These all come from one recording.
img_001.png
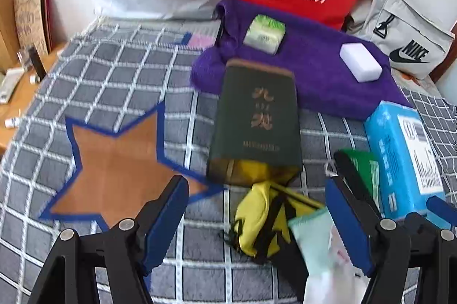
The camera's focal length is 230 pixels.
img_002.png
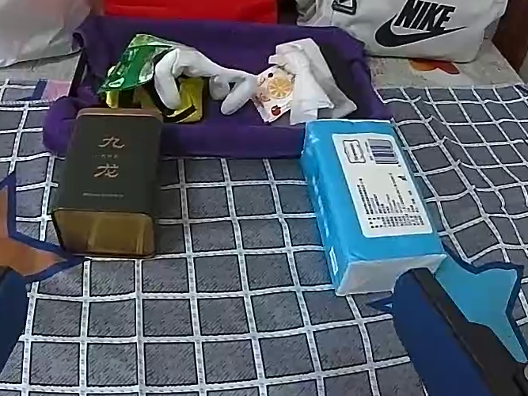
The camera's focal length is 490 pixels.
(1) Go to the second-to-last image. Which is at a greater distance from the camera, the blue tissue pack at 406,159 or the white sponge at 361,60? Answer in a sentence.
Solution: Of the blue tissue pack at 406,159 and the white sponge at 361,60, the one sitting further away is the white sponge.
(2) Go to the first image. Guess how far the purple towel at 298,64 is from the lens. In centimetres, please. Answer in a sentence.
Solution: From the lens, the purple towel at 298,64 is about 35.9 cm away.
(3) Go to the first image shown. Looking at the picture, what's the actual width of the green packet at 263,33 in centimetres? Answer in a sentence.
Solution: The estimated width of the green packet at 263,33 is 5.9 cm.
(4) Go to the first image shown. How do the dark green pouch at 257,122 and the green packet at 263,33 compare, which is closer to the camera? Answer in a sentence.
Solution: Between the dark green pouch at 257,122 and the green packet at 263,33, the one more in the foreground is the dark green pouch.
